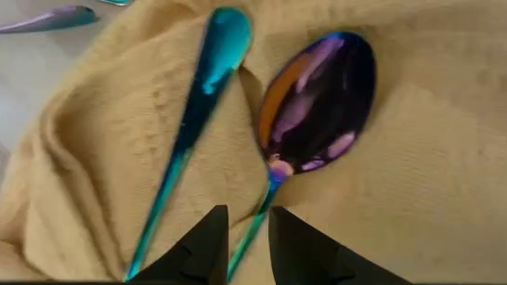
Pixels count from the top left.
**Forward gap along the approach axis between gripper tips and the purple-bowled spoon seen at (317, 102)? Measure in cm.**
2.8

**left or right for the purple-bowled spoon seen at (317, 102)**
right

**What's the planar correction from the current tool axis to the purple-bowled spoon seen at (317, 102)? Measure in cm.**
2.7 to the right, then 3.8 up

